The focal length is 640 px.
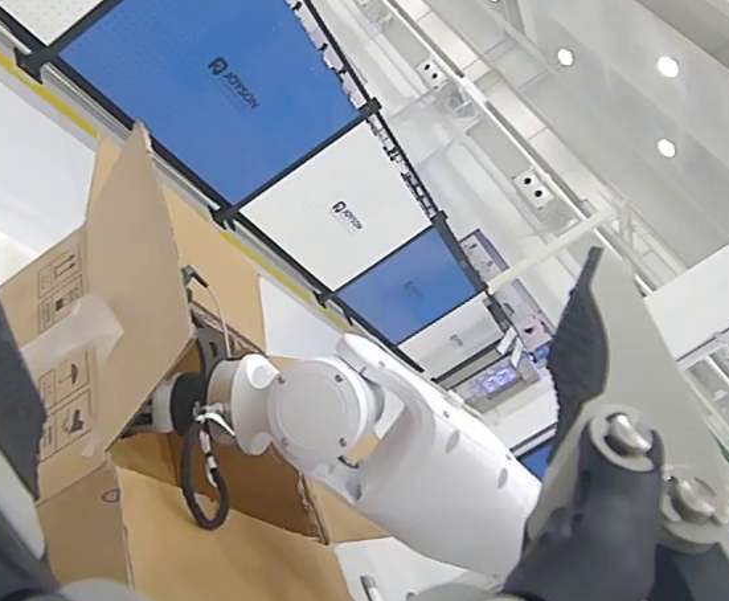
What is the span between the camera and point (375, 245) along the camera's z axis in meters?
4.66

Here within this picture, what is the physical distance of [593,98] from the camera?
9.58 metres

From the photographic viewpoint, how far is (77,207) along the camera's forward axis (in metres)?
2.17

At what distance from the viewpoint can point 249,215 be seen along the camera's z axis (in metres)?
3.79

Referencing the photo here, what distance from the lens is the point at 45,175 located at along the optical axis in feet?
6.80

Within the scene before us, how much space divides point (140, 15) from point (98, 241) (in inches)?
93.80

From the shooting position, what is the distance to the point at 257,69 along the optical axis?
9.715 feet

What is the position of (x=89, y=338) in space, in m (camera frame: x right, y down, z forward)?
(-0.202, 0.029, 0.451)

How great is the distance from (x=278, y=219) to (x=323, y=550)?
3.45 m

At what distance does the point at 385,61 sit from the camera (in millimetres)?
9011

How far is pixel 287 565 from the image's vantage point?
52.4 centimetres

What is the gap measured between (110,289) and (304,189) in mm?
3431

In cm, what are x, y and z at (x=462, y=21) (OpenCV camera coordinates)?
(155.4, -436.0, 972.5)

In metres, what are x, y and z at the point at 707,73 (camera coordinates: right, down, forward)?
(4.449, -2.961, 8.448)

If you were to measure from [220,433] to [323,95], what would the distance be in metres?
3.02

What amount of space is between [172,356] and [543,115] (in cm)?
1004.6

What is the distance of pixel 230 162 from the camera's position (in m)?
3.37
